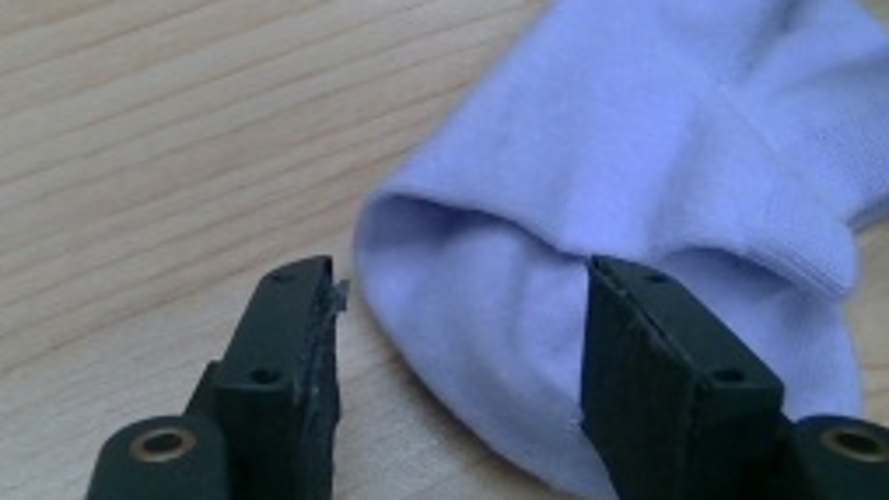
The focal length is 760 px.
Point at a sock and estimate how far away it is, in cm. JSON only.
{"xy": [698, 127], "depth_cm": 14.4}
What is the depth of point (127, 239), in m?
0.140
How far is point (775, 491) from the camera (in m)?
0.068
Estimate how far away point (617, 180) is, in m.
0.142
